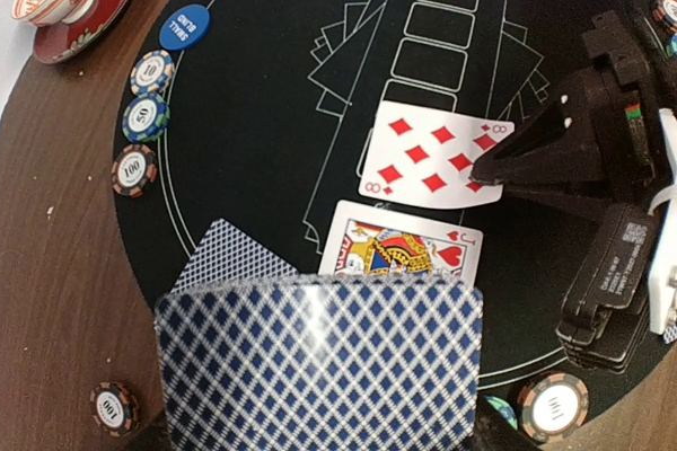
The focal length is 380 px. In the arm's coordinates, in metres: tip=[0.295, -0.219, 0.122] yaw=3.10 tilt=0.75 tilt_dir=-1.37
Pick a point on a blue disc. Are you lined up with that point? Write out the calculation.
Blue disc: pixel (184, 28)
Spot straight below the gripper: (330, 388)
Error right in the image: about -0.146 m
Error up in the image: about 0.235 m
Image right, in the arm's axes = (cos(yaw), sin(yaw)) = (cos(3.10), sin(3.10)) = (-0.999, 0.042)
Image up, in the arm's axes = (-sin(yaw), cos(yaw)) = (-0.042, -0.999)
Move = error right * image right + error up * image up = -0.146 * (-0.999, 0.042) + 0.235 * (-0.042, -0.999) = (0.136, -0.241) m
Target = tip + move = (0.295, -0.219) + (0.136, -0.241) = (0.431, -0.460) m
Length of the move = sqrt(0.136^2 + (-0.241)^2) = 0.277 m
Lined up (within 0.02 m)? 0.277 >= 0.02, so no
